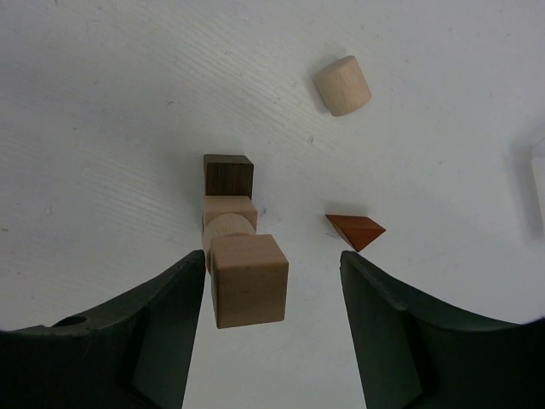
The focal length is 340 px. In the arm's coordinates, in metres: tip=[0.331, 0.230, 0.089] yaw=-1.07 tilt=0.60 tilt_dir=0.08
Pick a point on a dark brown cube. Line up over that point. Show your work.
Dark brown cube: at (228, 176)
Going straight down, the gripper lands at: (276, 250)
Offset right in the picture ≈ -0.011 m
Offset up in the picture ≈ 0.018 m
Picture right, in the arm's axes = (cos(yaw), sin(yaw)) = (cos(-1.07), sin(-1.07)) = (0.480, -0.877)
Picture up, in the arm's axes = (-sin(yaw), cos(yaw)) = (0.877, 0.480)
Move = offset right × picture right + offset up × picture up = -0.011 × (0.480, -0.877) + 0.018 × (0.877, 0.480) = (0.011, 0.018) m
New position = tip + move = (0.331, 0.230) + (0.011, 0.018) = (0.342, 0.248) m
Distance to move = √(0.011² + 0.018²) = 0.021 m
Lined up to begin with (within 0.02 m)? 0.021 ≥ 0.02, so no
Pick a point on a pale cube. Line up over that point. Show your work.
Pale cube: at (246, 279)
Going straight down, the gripper lands at: (276, 250)
Offset right in the picture ≈ -0.016 m
Offset up in the picture ≈ -0.005 m
Picture right, in the arm's axes = (cos(yaw), sin(yaw)) = (cos(-1.07), sin(-1.07)) = (0.480, -0.877)
Picture up, in the arm's axes = (-sin(yaw), cos(yaw)) = (0.877, 0.480)
Move = offset right × picture right + offset up × picture up = -0.016 × (0.480, -0.877) + (-0.005) × (0.877, 0.480) = (-0.012, 0.012) m
New position = tip + move = (0.331, 0.230) + (-0.012, 0.012) = (0.319, 0.242) m
Distance to move = √((-0.012)² + 0.012²) = 0.017 m
Lined up to begin with (within 0.02 m)? 0.017 < 0.02, so yes
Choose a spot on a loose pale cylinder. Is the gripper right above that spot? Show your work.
Loose pale cylinder: at (342, 85)
Going straight down, the gripper lands at: (276, 250)
Offset right in the picture ≈ 0.063 m
Offset up in the picture ≈ 0.071 m
Picture right, in the arm's axes = (cos(yaw), sin(yaw)) = (cos(-1.07), sin(-1.07)) = (0.480, -0.877)
Picture up, in the arm's axes = (-sin(yaw), cos(yaw)) = (0.877, 0.480)
Move = offset right × picture right + offset up × picture up = 0.063 × (0.480, -0.877) + 0.071 × (0.877, 0.480) = (0.093, -0.021) m
New position = tip + move = (0.331, 0.230) + (0.093, -0.021) = (0.424, 0.209) m
Distance to move = √(0.093² + (-0.021)²) = 0.095 m
Lined up (within 0.02 m)? 0.095 ≥ 0.02, so no
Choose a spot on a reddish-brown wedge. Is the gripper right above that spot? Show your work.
Reddish-brown wedge: at (354, 230)
Going straight down, the gripper lands at: (276, 250)
Offset right in the picture ≈ 0.080 m
Offset up in the picture ≈ -0.030 m (measured parallel to the ground, though from here the point appears above the landing spot)
Picture right, in the arm's axes = (cos(yaw), sin(yaw)) = (cos(-1.07), sin(-1.07)) = (0.480, -0.877)
Picture up, in the arm's axes = (-sin(yaw), cos(yaw)) = (0.877, 0.480)
Move = offset right × picture right + offset up × picture up = 0.080 × (0.480, -0.877) + (-0.030) × (0.877, 0.480) = (0.012, -0.085) m
New position = tip + move = (0.331, 0.230) + (0.012, -0.085) = (0.343, 0.145) m
Distance to move = √(0.012² + (-0.085)²) = 0.086 m
Lined up (within 0.02 m)? 0.086 ≥ 0.02, so no
